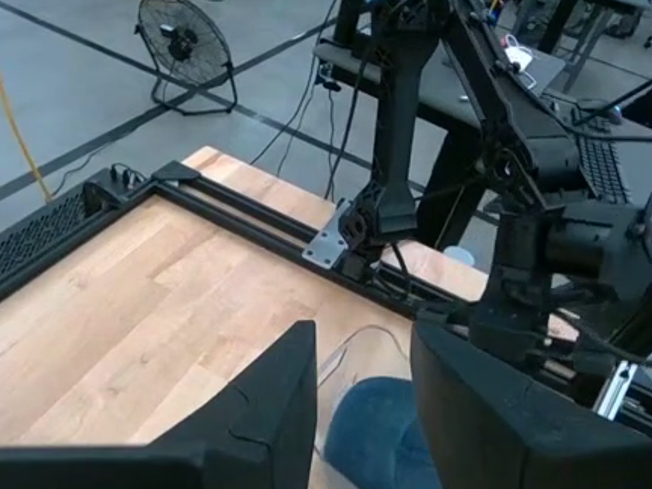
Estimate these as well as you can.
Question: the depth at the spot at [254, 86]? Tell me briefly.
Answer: The depth is 3.09 meters.

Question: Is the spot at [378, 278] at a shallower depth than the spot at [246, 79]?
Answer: Yes

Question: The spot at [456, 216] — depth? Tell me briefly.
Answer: Its depth is about 1.07 meters.

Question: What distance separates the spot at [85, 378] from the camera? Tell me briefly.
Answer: Around 0.56 meters.

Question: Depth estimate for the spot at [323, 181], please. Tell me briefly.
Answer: Estimated at 2.48 meters.

